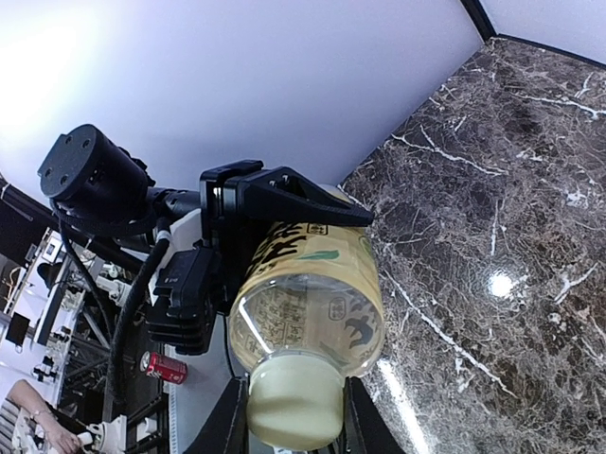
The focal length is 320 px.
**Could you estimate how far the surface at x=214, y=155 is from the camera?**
64.6 cm

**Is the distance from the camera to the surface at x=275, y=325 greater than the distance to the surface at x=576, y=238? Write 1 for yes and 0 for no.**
0

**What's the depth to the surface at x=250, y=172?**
20.1 cm

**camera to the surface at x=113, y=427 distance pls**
78.7 cm

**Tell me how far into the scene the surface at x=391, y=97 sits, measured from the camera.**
64.8 cm

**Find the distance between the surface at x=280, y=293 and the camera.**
11.8 cm

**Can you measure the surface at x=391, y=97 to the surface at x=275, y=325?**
65.9 cm

